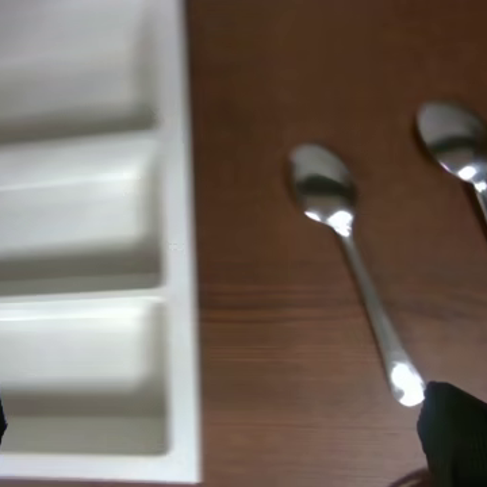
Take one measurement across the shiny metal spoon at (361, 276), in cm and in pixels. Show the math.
True span ≈ 19.3 cm
Opposite edges: (305, 145), (416, 403)
Span in pixels = √((416 - 305)² + (403 - 145)²) = 281 px
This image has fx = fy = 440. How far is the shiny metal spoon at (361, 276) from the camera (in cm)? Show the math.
Depth = focal length · true span / span in pixels = 440 · 19.3 / 281 = 30.2 cm
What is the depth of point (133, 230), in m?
0.33
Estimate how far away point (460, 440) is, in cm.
8.0
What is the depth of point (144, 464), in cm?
26.3
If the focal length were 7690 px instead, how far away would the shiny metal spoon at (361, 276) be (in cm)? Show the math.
Depth = focal length · true span / span in pixels = 7690 · 19.3 / 281 = 528.2 cm
